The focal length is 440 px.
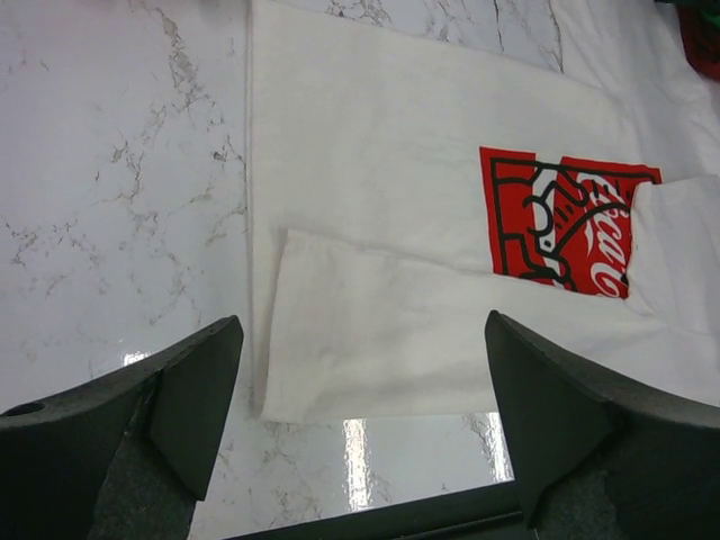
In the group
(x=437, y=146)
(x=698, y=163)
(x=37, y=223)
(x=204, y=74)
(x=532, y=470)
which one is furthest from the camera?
(x=698, y=163)

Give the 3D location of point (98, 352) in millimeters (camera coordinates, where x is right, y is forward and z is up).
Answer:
(-182, 296, -55)

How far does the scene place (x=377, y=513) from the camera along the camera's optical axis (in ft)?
1.105

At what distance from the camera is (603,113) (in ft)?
1.667

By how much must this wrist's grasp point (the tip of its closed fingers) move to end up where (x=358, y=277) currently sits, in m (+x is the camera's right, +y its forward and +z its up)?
(-0.005, 0.218, 0.014)

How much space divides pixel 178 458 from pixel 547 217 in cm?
42.7

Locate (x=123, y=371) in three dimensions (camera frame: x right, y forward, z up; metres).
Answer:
(-0.052, 0.094, -0.021)

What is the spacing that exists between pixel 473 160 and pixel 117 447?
0.409 metres

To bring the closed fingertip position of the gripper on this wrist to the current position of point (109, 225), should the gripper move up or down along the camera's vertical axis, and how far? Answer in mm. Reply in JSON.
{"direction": "up", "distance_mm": 52}

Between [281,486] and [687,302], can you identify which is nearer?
[281,486]

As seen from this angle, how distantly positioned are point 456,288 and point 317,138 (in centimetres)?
17.9

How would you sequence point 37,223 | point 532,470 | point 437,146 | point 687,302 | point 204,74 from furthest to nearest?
point 687,302 → point 437,146 → point 204,74 → point 37,223 → point 532,470

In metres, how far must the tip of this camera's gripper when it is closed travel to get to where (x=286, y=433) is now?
0.212

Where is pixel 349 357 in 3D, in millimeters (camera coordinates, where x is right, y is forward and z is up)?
(-14, 352, -68)

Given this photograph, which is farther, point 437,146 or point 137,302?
point 437,146

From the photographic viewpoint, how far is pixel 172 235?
1.072ft

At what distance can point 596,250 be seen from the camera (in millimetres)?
462

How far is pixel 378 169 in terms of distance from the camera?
395 mm

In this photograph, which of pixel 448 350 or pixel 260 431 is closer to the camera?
pixel 260 431

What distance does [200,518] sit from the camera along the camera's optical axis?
0.976 feet

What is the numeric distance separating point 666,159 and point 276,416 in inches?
21.09

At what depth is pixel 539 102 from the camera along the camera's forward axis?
47.7 centimetres

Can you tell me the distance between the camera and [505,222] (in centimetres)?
42.9

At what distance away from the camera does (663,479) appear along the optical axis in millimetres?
60

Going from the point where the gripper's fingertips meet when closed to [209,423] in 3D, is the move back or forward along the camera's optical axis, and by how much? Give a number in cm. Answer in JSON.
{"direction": "back", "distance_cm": 3.1}

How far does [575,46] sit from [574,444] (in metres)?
0.564

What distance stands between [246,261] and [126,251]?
3.32 inches
